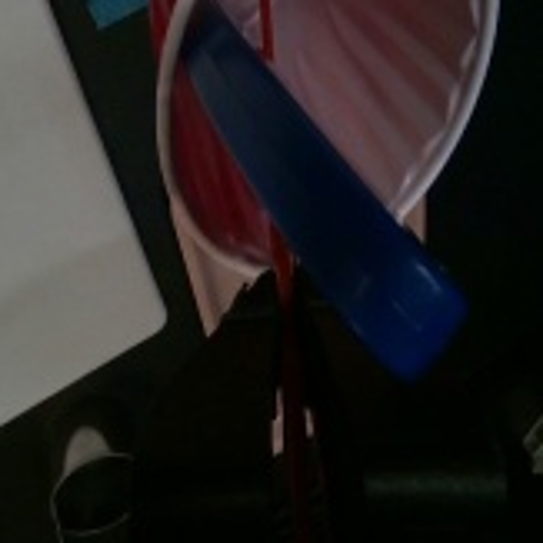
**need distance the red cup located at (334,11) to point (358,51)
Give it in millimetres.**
Approximately 17mm.

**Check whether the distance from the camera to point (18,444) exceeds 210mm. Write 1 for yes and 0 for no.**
1

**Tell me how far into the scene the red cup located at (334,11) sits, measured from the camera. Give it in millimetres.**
It's about 195mm away.

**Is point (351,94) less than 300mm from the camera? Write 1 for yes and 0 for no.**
1

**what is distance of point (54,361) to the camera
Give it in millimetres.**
Depth: 296mm.

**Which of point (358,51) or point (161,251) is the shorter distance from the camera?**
The closer one is point (358,51).

